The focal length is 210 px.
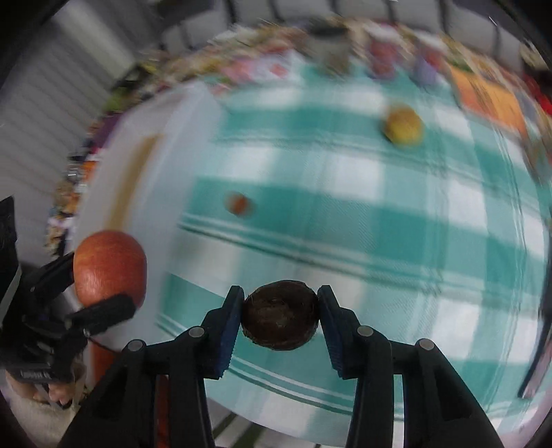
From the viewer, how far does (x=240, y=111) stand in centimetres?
39.1

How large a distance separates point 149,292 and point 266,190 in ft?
0.833

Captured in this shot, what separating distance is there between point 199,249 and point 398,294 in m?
0.291

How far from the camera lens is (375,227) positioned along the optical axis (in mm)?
253

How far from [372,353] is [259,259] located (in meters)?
0.228

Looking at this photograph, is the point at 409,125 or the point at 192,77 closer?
the point at 409,125

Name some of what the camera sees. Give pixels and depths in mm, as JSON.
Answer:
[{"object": "apple", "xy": [110, 265], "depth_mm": 108}, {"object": "dark brown round fruit", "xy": [280, 324], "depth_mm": 108}]

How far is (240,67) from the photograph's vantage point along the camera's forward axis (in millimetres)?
383

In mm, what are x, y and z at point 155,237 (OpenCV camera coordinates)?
(-196, 0, 296)

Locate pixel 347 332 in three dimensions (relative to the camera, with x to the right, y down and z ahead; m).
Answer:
(0.031, 0.043, 0.085)

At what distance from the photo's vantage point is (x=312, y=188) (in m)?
0.292

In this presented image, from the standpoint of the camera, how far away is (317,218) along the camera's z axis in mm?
278

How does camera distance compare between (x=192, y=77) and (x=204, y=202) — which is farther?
(x=192, y=77)

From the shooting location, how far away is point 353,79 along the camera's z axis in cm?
33.8

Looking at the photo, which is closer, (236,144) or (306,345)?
(306,345)

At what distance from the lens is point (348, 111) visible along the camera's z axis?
0.315 meters

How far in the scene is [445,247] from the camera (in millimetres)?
216

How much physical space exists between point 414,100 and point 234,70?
408mm
